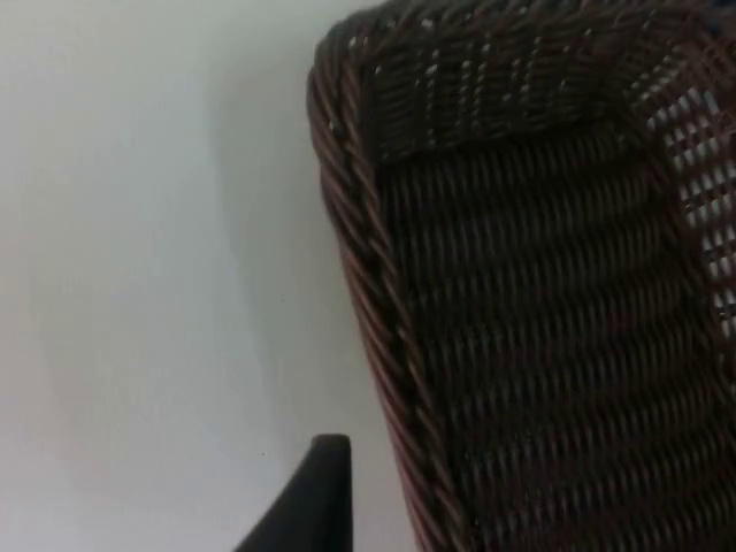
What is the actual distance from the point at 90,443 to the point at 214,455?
4.3 cm

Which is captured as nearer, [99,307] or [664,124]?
[99,307]

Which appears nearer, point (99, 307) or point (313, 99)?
point (313, 99)

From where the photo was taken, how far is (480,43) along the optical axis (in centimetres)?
26.1

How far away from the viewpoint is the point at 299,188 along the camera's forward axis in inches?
11.32

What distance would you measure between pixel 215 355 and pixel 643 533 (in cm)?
18.9

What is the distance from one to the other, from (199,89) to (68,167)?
5.9 cm

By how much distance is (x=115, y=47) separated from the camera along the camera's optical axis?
0.919ft

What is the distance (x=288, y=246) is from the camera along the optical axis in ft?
0.92

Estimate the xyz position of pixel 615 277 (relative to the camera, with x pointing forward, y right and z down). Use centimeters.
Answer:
(30.4, 10.4, -0.5)

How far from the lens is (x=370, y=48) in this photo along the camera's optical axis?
0.762 ft

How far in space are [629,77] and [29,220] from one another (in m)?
0.25

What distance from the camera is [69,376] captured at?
251 mm

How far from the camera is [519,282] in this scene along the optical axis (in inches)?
11.48

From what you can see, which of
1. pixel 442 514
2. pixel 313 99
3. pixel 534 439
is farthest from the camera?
pixel 534 439

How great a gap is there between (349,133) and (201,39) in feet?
0.33

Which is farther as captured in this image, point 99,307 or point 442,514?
point 99,307

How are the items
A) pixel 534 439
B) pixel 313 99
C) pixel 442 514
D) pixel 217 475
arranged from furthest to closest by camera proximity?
pixel 534 439 > pixel 217 475 > pixel 313 99 > pixel 442 514

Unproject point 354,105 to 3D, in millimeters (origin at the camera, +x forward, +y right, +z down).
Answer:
(234, -6, -61)

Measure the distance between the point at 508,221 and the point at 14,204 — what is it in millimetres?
191

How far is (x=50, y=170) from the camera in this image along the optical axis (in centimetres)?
26.4

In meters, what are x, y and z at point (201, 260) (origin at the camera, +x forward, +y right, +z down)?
(0.271, -0.066, -0.011)

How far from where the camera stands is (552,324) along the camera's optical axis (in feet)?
0.96
